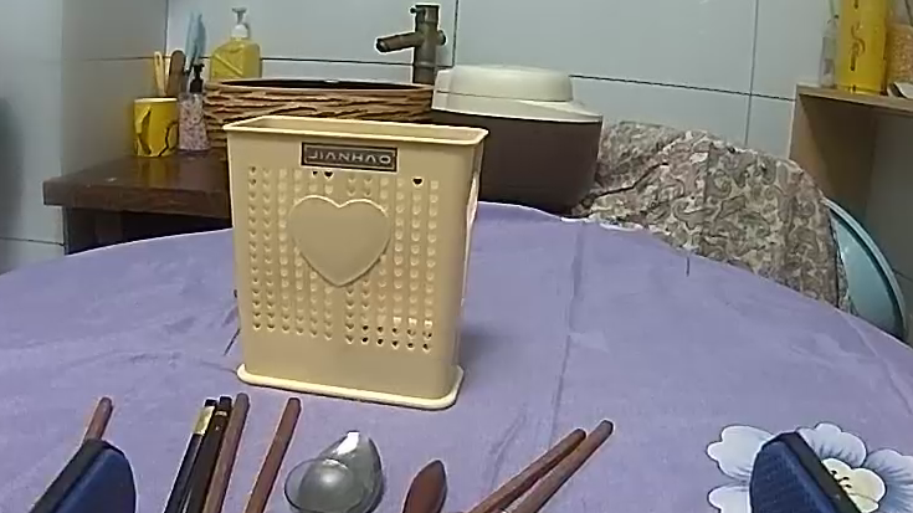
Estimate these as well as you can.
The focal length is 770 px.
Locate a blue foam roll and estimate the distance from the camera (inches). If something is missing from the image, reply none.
none
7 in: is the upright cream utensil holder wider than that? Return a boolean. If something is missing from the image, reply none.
False
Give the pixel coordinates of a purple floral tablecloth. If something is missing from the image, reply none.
(x=567, y=317)
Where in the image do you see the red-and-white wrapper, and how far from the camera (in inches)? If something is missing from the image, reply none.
none
